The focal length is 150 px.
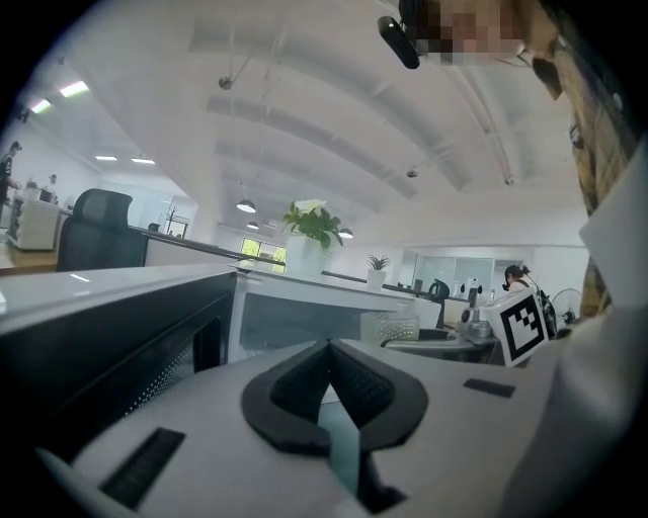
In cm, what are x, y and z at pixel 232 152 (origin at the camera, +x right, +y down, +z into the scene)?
(-237.7, -273.8, 300.4)

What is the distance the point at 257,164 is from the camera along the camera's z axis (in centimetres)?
343.6

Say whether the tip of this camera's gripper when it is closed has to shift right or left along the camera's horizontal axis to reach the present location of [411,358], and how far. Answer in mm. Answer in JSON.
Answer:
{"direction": "right", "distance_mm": 38}

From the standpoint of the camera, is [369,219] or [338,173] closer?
[338,173]

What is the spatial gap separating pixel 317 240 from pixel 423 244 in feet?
13.185

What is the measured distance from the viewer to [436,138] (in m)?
1.793

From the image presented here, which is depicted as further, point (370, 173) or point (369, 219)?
point (369, 219)

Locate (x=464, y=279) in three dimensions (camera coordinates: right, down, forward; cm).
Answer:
(385.4, 54.0, 340.9)

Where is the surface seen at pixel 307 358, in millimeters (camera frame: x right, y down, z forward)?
(-11, 55, 76)

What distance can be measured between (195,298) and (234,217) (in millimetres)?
6426

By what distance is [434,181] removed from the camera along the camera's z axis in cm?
278.8

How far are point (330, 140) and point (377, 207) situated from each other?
2.664 metres

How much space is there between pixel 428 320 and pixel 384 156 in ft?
11.408

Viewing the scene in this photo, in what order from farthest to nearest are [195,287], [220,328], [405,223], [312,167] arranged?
1. [405,223]
2. [312,167]
3. [220,328]
4. [195,287]

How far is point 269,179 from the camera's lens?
3.957 meters

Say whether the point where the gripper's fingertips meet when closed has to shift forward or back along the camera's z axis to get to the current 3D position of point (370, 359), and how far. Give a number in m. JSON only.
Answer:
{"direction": "back", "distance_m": 0.038}

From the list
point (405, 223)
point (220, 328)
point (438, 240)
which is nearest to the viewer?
point (220, 328)

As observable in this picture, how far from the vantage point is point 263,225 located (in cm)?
577.0

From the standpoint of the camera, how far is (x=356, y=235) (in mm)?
5519

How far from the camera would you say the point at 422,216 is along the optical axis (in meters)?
3.514

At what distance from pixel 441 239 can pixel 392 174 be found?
1.902 meters

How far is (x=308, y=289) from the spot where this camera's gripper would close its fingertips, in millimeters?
106

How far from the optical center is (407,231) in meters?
3.912

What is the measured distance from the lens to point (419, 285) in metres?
3.155

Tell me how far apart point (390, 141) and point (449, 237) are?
237.9 centimetres

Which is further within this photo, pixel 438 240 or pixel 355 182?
pixel 355 182

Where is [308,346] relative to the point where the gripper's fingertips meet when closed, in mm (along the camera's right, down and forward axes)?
(-20, 5, -15)
